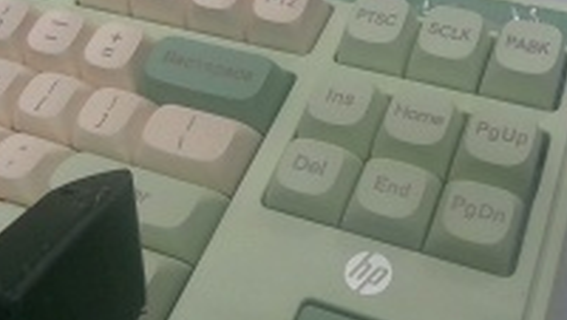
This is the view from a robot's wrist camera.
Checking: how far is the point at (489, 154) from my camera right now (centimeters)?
Around 13cm.
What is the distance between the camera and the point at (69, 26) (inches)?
Around 7in.
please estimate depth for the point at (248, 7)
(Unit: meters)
Around 0.17m.
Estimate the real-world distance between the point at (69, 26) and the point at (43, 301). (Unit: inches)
Around 5in.
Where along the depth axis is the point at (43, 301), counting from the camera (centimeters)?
Around 7cm.
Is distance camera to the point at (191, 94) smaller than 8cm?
No.
